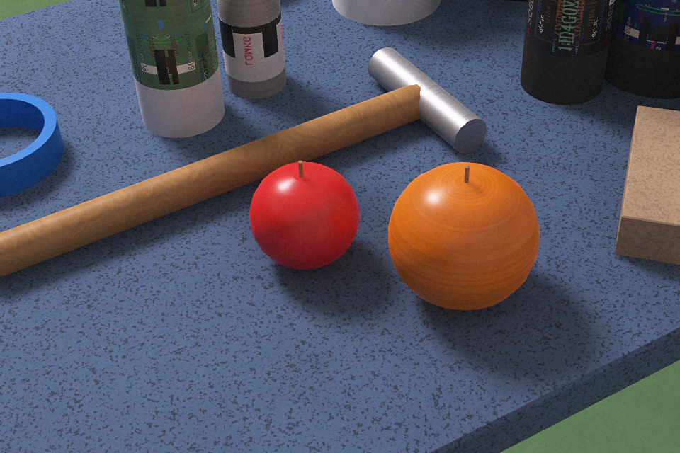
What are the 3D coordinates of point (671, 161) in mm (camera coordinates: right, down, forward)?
(204, -40, 620)

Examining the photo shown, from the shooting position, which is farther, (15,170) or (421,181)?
(15,170)

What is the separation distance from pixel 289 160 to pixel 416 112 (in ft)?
0.330

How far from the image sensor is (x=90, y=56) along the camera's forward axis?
2.621ft

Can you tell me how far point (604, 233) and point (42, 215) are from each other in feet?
1.170

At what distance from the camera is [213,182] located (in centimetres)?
64.2

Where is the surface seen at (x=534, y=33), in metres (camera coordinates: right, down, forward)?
(0.136, -0.135, 0.704)

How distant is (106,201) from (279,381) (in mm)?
169

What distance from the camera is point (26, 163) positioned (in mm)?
662

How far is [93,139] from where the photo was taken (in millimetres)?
712

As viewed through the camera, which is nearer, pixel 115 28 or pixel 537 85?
pixel 537 85

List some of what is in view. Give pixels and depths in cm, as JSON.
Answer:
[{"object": "hammer", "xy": [250, 163], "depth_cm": 65.1}]

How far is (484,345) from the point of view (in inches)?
21.76

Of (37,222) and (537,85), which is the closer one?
(37,222)

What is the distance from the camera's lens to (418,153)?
0.687 metres

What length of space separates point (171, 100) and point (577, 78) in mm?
284

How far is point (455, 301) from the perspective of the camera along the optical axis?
0.541 meters

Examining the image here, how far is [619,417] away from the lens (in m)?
1.597
